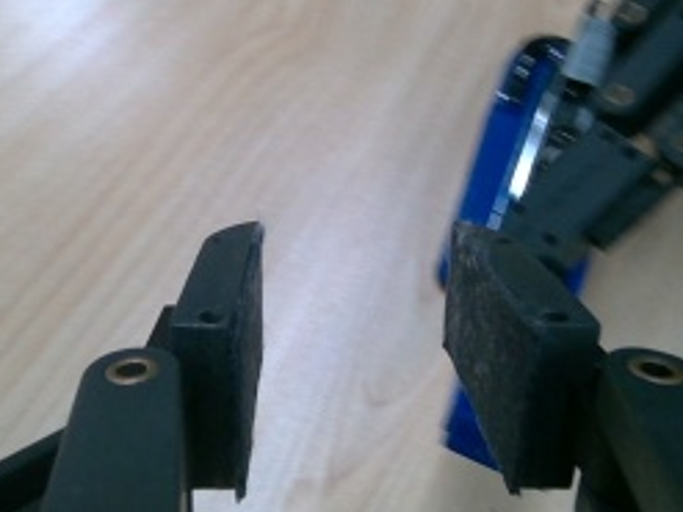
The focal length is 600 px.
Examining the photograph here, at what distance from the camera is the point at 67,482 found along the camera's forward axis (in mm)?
53

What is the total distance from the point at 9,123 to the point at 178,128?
0.251ft

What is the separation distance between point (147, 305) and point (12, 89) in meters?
0.134

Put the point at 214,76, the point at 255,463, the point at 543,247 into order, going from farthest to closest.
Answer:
the point at 214,76
the point at 255,463
the point at 543,247

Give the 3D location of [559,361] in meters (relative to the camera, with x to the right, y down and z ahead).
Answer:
(0.026, 0.012, 0.074)

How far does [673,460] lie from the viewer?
59 millimetres

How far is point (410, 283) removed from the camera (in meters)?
0.228

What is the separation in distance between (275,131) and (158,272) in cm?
8.1

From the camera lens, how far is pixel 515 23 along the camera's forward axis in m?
0.300

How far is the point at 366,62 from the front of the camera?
0.927 feet

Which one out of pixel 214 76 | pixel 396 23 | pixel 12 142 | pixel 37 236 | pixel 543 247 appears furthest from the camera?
pixel 396 23

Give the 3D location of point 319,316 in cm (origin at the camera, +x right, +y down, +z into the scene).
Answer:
(-0.9, 2.2, 21.9)

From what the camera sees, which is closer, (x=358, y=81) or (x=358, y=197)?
(x=358, y=197)

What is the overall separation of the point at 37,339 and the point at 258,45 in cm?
16.7

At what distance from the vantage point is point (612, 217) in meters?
0.152

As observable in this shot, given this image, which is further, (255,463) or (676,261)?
(676,261)

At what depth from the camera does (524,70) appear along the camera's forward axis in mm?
263

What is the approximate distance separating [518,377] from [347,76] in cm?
22.5

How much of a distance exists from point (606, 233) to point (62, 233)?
0.629 ft

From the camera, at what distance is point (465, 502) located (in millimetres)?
192

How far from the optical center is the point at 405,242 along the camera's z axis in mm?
237

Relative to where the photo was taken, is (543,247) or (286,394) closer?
(543,247)

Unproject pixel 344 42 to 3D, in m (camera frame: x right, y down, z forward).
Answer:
(0.001, -0.103, 0.288)
